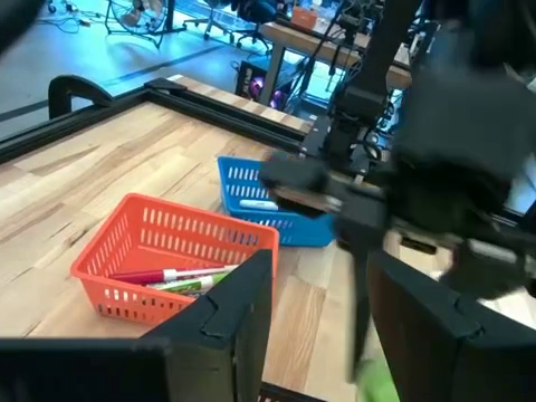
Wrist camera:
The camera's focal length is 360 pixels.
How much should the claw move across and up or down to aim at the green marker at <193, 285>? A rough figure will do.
97 millimetres left / 124 millimetres down
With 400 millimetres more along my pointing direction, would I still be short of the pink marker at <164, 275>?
No
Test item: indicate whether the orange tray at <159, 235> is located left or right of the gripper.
Left
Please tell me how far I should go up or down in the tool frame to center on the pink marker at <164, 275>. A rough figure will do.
117 millimetres down
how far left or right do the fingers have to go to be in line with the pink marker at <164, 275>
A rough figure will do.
124 millimetres left
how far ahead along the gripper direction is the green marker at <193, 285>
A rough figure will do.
185 millimetres
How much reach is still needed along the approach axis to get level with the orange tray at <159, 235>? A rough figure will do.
237 millimetres
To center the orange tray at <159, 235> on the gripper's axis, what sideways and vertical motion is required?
143 millimetres left / 99 millimetres down
